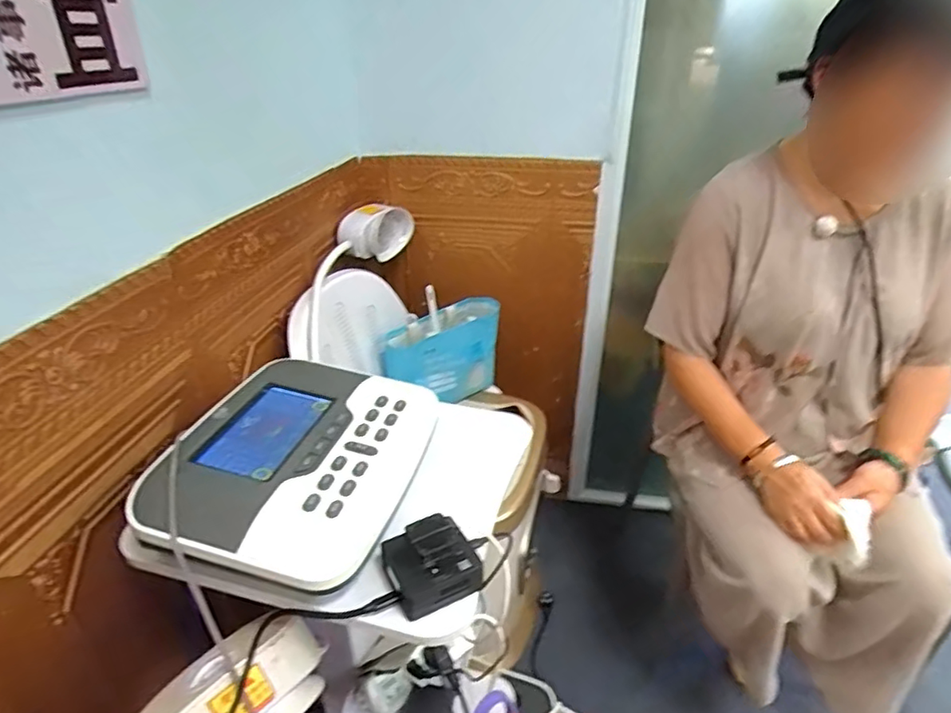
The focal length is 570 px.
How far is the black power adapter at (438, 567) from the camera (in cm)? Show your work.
Endpoints: (390, 583), (471, 544)
Physical size ≈ 8.4 cm
Size in pixels = √((471 − 390)² + (583 − 544)²) = 90 px
Distance from the camera = focal length × physical size / size in pixels = 570 × 8.4 / 90 = 53.2 cm
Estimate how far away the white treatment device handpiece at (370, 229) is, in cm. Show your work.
Endpoints: (336, 232), (414, 232)
Physical size ≈ 17.2 cm
Size in pixels = 414 − 336 = 78 px
Distance from the camera = focal length × physical size / size in pixels = 570 × 17.2 / 78 = 125.7 cm
